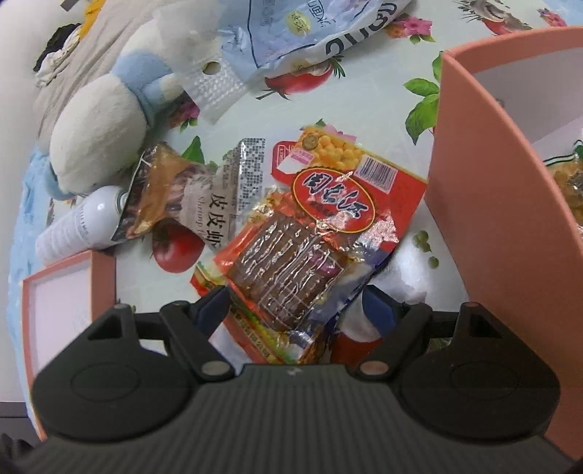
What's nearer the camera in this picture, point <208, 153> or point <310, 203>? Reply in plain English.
Of point <208, 153> and point <310, 203>, the one in front from the camera's view is point <310, 203>.
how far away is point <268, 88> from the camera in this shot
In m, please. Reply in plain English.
The estimated depth of point <268, 88> from the camera is 0.236 metres.
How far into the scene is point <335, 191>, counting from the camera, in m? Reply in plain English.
The camera depth at point <335, 191> is 0.159 metres.
